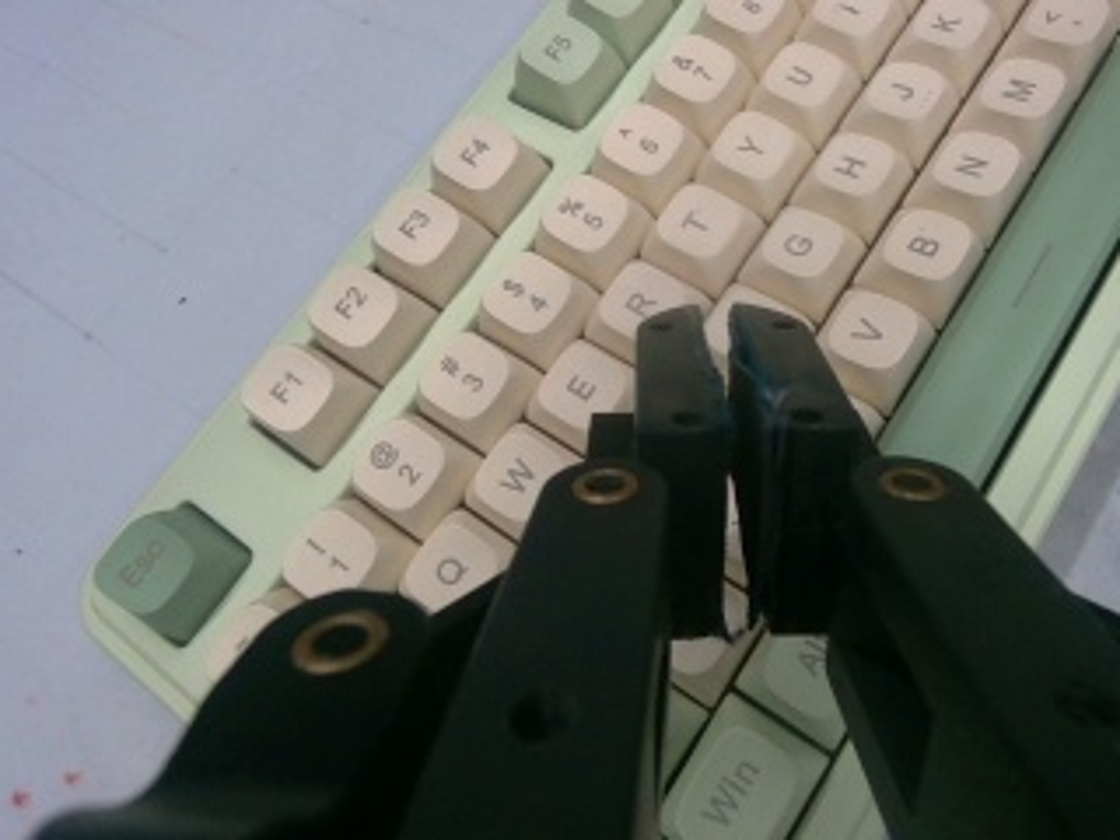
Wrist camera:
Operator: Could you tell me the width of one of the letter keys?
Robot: 0.6 inches.
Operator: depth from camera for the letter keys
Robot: 5.6 inches.
